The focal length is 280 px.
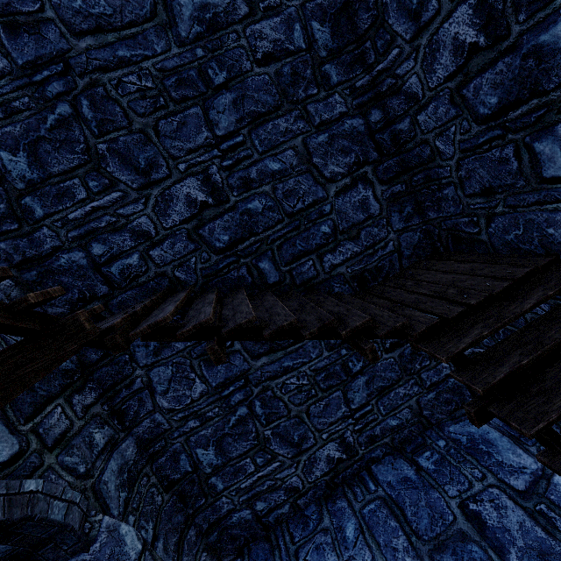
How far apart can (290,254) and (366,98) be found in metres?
2.72

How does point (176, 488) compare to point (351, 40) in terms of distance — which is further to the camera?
point (176, 488)

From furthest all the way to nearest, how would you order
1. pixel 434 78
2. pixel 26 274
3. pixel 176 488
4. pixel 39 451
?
pixel 176 488 → pixel 26 274 → pixel 434 78 → pixel 39 451

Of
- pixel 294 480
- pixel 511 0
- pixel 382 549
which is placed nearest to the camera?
pixel 511 0

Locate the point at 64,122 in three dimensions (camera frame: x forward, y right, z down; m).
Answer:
(3.73, -2.88, -2.11)

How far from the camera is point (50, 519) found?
262 centimetres

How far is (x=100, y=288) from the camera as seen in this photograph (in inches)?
160

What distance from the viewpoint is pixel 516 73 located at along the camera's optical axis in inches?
109

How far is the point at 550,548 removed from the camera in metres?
3.38

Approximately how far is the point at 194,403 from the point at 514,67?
5.79 meters

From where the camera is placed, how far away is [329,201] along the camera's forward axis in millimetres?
4555

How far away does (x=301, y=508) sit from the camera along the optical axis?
517 cm

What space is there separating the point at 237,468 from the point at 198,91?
19.7 feet

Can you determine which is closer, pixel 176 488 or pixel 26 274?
pixel 26 274

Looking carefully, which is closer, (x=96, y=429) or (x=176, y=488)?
(x=96, y=429)

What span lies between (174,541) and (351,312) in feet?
14.3

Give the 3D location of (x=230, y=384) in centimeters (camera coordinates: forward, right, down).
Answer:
(461, -83, 171)

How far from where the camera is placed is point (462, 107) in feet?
11.2

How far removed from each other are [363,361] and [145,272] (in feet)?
12.9

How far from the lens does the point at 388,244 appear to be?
485cm

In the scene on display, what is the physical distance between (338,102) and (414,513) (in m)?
6.50

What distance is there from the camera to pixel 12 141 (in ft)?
12.0

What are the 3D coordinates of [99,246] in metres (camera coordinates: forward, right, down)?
(3.99, -2.58, -0.48)
